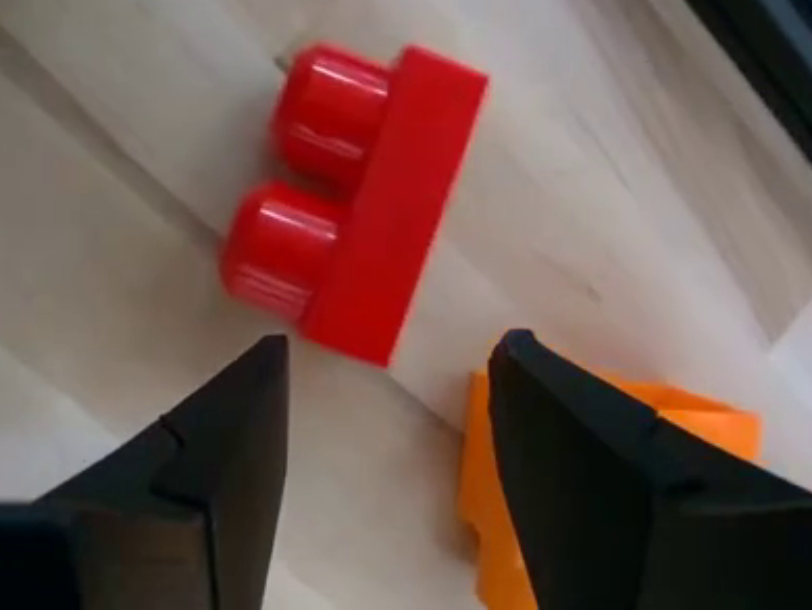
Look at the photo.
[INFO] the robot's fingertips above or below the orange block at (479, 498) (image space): above
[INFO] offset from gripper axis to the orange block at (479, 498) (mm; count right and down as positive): (27, 61)
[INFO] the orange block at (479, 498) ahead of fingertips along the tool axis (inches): 1.5
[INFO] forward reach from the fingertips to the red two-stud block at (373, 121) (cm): 4.0
